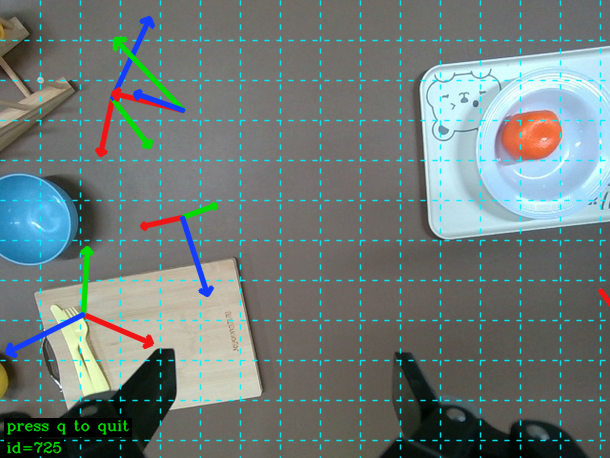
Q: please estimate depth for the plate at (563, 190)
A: 58.4 cm
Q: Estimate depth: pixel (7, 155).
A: 57.2 cm
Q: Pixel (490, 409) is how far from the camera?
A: 63.5 cm
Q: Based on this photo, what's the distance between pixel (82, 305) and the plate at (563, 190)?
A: 79.3 cm
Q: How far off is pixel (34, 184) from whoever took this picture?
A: 54.7 cm
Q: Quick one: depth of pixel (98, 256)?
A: 59.5 cm
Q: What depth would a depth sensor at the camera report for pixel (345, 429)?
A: 64.1 cm
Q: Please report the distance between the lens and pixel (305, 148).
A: 57.4 cm
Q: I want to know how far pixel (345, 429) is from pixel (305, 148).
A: 48.2 cm
